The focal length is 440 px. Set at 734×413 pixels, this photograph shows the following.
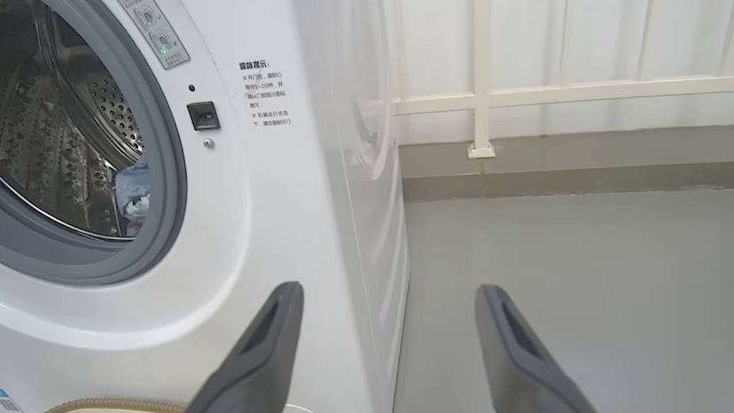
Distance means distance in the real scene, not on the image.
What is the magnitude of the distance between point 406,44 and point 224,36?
840mm

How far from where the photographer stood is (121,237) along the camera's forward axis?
0.512 m

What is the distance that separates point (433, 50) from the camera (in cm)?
106.1

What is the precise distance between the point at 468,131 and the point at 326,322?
2.857 feet

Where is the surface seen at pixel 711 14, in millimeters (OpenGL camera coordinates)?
(775, 433, -966)

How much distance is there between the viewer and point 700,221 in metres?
0.896

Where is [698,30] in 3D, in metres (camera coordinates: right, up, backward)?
(0.756, 0.403, -0.984)

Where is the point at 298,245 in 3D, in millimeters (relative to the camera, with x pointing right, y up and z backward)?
(-58, -33, -367)

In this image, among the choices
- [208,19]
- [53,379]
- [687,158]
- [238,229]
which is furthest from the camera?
[687,158]

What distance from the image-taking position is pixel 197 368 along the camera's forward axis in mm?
468

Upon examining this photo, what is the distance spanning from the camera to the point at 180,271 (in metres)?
0.426

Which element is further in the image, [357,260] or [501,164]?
[501,164]

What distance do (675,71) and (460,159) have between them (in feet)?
1.788

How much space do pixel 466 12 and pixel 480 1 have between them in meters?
0.051

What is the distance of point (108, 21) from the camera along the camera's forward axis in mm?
317

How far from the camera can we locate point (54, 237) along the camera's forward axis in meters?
0.490

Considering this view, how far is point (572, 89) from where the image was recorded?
1.045 metres

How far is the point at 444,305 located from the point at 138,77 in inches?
23.79

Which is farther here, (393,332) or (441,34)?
(441,34)

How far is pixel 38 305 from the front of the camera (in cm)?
48.2

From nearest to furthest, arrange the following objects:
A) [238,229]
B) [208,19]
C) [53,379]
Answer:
[208,19] < [238,229] < [53,379]

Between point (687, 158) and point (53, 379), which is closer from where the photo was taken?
point (53, 379)

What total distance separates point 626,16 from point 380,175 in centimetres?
81.9
